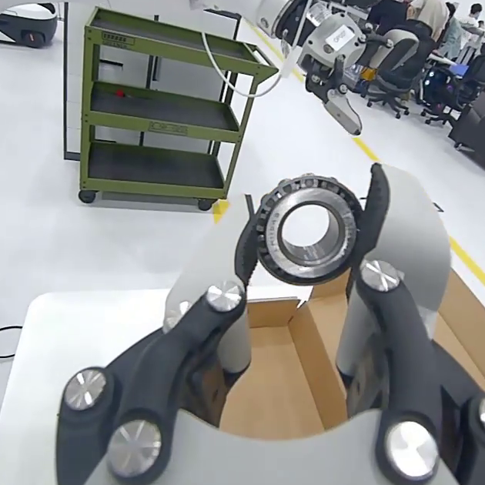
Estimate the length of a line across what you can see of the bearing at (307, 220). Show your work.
True size ≈ 3.6 cm
Edges: (295, 285), (317, 176)
Size in pixels = √((317 − 295)² + (285 − 176)²) = 111 px
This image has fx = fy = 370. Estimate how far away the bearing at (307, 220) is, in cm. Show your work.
Depth = focal length × true size ÷ size in pixels = 370 × 3.6 ÷ 111 = 12.0 cm
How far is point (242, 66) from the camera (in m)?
1.37
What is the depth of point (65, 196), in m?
1.56
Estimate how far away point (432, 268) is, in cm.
8.9
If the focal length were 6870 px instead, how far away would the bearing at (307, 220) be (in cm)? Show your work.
Depth = focal length × true size ÷ size in pixels = 6870 × 3.6 ÷ 111 = 222.8 cm
